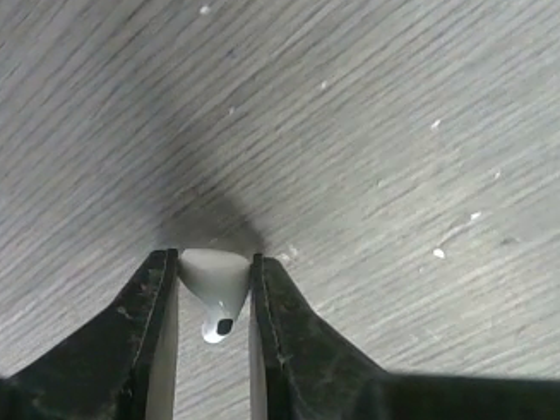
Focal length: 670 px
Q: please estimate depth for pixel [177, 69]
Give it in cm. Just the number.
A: 11.9
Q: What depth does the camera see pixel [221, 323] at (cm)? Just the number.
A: 15.1
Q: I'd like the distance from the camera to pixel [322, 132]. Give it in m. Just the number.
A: 0.130
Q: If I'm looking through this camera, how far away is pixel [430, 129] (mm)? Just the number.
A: 130
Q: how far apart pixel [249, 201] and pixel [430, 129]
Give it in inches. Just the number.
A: 1.5
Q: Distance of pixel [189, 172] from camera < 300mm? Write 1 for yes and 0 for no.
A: 1
